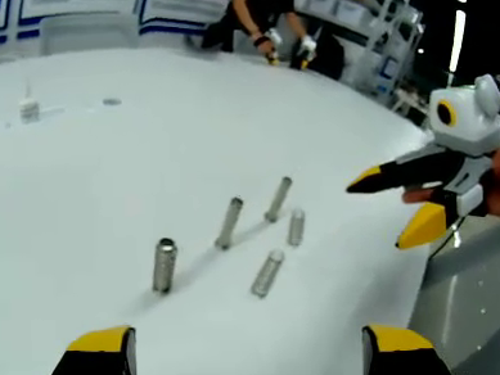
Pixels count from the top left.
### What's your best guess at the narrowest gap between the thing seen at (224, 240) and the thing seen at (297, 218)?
7.3 cm

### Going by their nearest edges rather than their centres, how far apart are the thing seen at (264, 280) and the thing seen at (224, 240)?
3.7 cm

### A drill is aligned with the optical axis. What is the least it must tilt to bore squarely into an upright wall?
33 degrees

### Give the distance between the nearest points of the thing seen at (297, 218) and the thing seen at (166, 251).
14.4 cm

